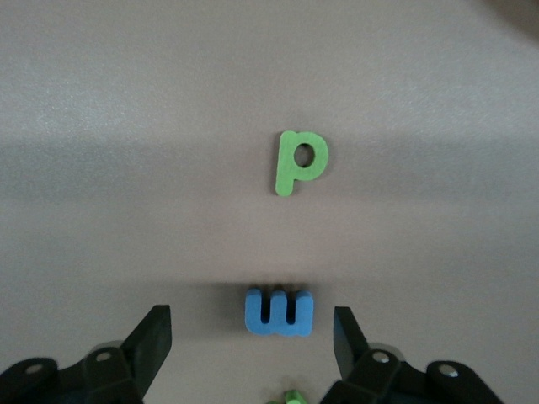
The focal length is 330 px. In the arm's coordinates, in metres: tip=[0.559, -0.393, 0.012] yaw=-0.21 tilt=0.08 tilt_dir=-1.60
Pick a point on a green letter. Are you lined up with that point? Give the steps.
Green letter: pixel (289, 172)
Spot straight below the gripper: (252, 321)
Offset right in the image ≈ 0.020 m
Offset up in the image ≈ 0.078 m
Image right, in the arm's axes = (cos(yaw), sin(yaw)) = (cos(-0.21), sin(-0.21)) = (0.978, -0.208)
Image up, in the arm's axes = (-sin(yaw), cos(yaw)) = (0.208, 0.978)
Move = offset right · image right + offset up · image up = 0.020 · (0.978, -0.208) + 0.078 · (0.208, 0.978) = (0.036, 0.072) m
Goal = tip + move = (0.559, -0.393) + (0.036, 0.072) = (0.595, -0.321) m
Length of the move = √(0.036² + 0.072²) = 0.080 m
Lined up (within 0.02 m)? 0.080 ≥ 0.02, so no
